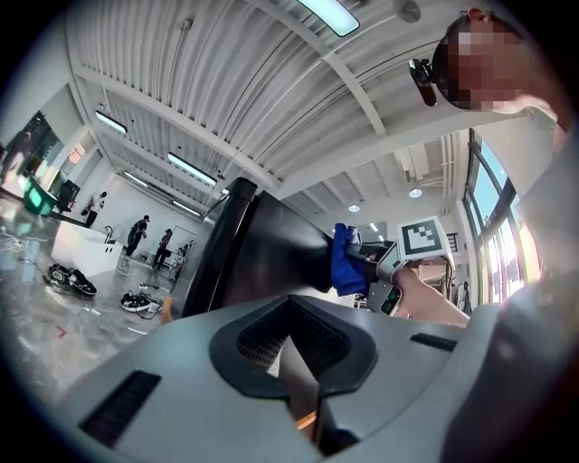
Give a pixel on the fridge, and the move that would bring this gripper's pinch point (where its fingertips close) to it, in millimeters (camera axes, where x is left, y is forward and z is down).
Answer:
(263, 263), offset (40, 69, -7)

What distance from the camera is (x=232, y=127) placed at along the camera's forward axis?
1735mm

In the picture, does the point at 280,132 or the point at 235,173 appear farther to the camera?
the point at 235,173

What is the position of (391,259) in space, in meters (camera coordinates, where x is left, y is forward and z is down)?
(-0.151, 0.169, 0.045)

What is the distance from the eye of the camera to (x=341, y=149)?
1.662 metres

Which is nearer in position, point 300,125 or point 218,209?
point 218,209

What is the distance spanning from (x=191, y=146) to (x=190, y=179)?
1.252m

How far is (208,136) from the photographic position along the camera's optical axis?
5.977 ft

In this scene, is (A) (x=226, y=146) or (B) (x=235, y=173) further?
(B) (x=235, y=173)

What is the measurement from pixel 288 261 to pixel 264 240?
5.2 cm

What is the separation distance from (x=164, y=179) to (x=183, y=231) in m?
1.910

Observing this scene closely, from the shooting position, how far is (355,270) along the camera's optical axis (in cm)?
25.6

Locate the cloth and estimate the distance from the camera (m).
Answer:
[346, 263], 0.270 m

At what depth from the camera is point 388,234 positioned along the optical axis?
17.070ft

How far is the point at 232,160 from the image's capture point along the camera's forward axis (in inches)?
82.03

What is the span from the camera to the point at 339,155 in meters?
1.659

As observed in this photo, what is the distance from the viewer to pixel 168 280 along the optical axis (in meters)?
3.074

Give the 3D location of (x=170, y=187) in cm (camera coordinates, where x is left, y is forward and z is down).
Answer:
(394.0, 367.8, -139.2)

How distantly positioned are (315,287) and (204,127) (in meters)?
2.760
